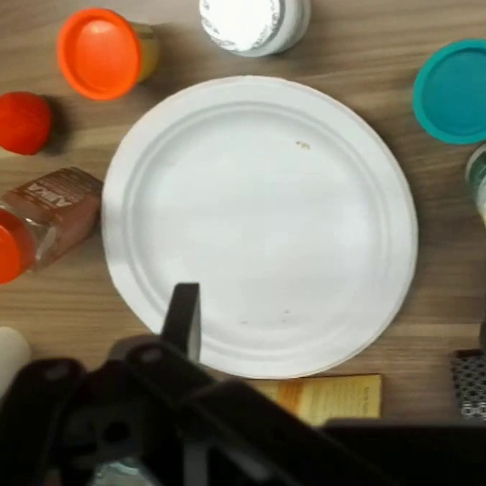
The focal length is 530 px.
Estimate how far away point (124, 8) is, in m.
0.347
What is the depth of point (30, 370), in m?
0.107
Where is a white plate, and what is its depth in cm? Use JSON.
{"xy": [259, 207], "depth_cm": 36.9}
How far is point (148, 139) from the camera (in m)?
0.350
